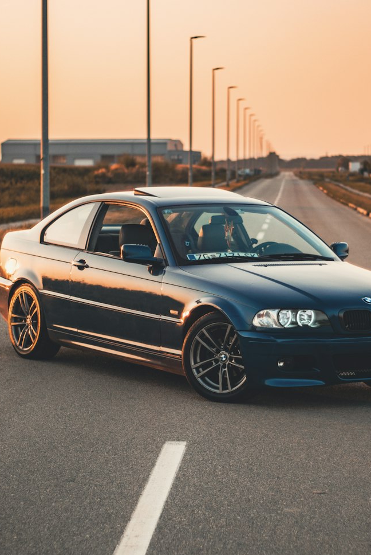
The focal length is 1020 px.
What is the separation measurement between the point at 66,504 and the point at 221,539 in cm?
90

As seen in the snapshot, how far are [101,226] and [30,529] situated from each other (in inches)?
180

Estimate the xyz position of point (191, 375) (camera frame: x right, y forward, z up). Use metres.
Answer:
(0.04, 7.31, -0.70)

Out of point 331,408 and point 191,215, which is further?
point 191,215

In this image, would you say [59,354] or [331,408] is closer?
[331,408]

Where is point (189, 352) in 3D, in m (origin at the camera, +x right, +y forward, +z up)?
(0.03, 7.30, -0.54)

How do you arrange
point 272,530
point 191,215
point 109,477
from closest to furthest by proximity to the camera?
point 272,530
point 109,477
point 191,215

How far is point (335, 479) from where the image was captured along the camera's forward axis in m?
5.27

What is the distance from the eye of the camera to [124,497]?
16.3ft

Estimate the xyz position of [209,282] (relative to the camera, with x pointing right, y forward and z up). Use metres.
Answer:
(0.17, 7.34, -0.03)

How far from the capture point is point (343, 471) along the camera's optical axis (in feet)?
17.8

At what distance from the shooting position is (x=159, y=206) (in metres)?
8.30

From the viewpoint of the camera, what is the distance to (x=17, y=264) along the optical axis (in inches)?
368

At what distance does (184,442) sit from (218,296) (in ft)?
4.68

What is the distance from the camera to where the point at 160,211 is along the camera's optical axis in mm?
8244

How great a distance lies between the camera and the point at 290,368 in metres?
6.90

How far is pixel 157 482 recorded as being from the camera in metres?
5.23

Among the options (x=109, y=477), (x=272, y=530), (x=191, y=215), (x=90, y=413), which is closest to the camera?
(x=272, y=530)

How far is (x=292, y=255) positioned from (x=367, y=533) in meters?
3.97

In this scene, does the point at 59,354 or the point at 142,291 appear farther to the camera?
the point at 59,354

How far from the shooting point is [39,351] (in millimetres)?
8948

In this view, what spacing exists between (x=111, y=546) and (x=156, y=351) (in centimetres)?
343

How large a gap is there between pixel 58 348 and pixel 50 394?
1534 mm
